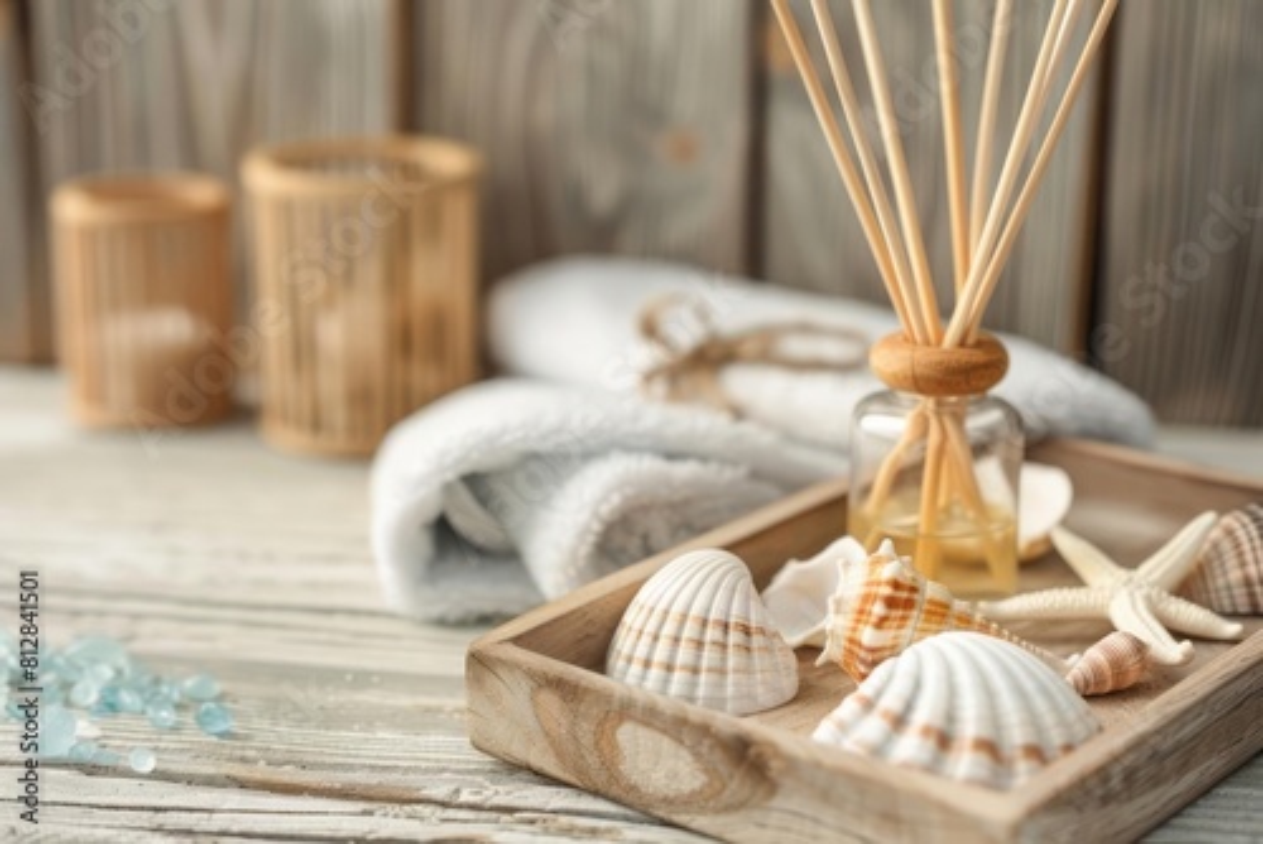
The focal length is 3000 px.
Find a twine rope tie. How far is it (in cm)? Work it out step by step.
Position in the image: (726, 349)
Opposite edges: (655, 352), (867, 349)
Size in pixels = √((867 − 655)² + (352 − 349)²) = 212 px
Actual size ≈ 8.2 cm
Distance = focal length × actual size / size in pixels = 3000 × 8.2 / 212 = 116.0 cm
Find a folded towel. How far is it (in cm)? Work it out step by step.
Position in the image: (786, 400)
Opposite edges: (488, 309), (1150, 415)
Size in pixels = √((1150 − 488)² + (415 − 309)²) = 670 px
Actual size ≈ 27.0 cm
Distance = focal length × actual size / size in pixels = 3000 × 27.0 / 670 = 120.9 cm
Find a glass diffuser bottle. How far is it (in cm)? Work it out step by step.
Position in the image: (940, 463)
Opposite edges: (920, 347), (961, 595)
Size in pixels = √((961 − 920)² + (595 − 347)²) = 251 px
Actual size ≈ 8.4 cm
Distance = focal length × actual size / size in pixels = 3000 × 8.4 / 251 = 100.4 cm
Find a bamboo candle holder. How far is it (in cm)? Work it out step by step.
Position in the image: (362, 284)
Opposite edges: (337, 453), (385, 137)
Size in pixels = √((385 − 337)² + (453 − 137)²) = 320 px
Actual size ≈ 12.9 cm
Distance = focal length × actual size / size in pixels = 3000 × 12.9 / 320 = 120.9 cm
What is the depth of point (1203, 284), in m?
1.219
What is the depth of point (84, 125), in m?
1.327
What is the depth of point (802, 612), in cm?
98.8
